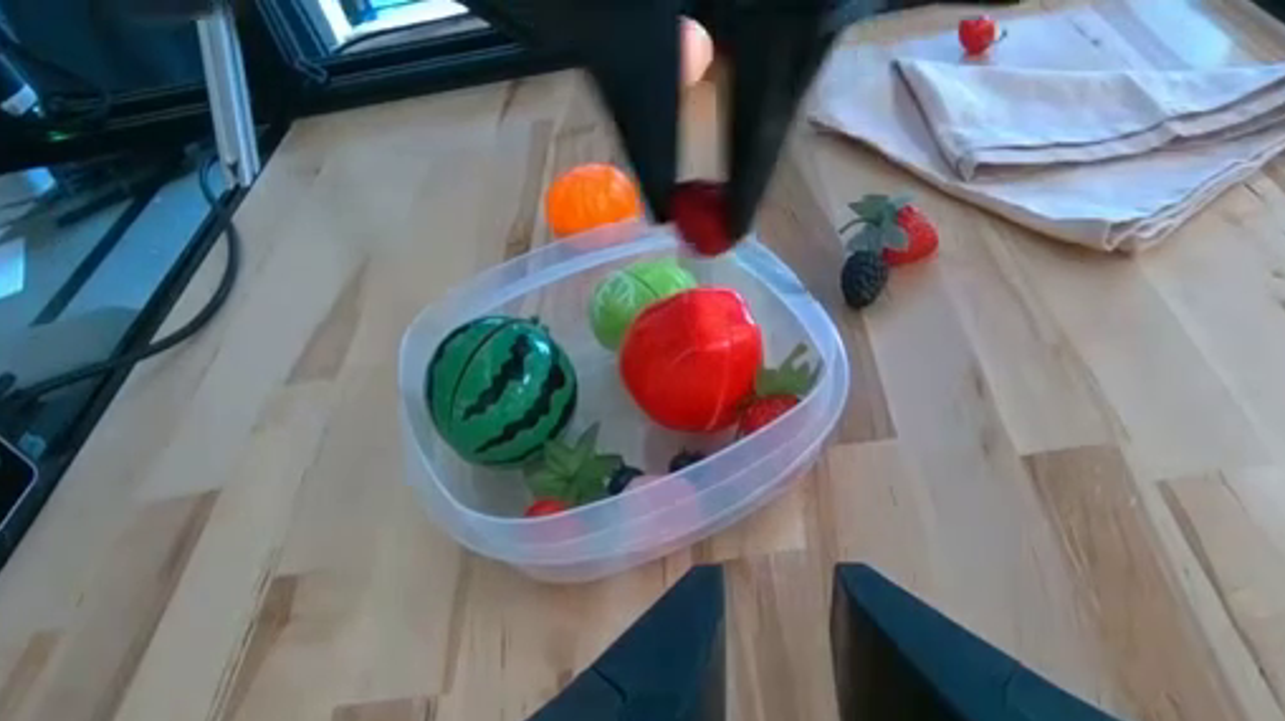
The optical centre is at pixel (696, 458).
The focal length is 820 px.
Operator: What is the position of the red cherry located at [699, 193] expressed in the camera frame? Axes: x right, y down, z forward. Answer in m.
Robot: (-0.004, -0.084, 0.256)
Operator: Camera-frame coordinates of the striped melon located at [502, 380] (x right, y down, z forward), in m?
Robot: (-0.078, -0.030, 0.304)
Operator: Write the position of the dark berry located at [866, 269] relative to the camera as x, y, z, in m, using the axes x right, y down, z forward.
Robot: (0.072, -0.090, 0.385)
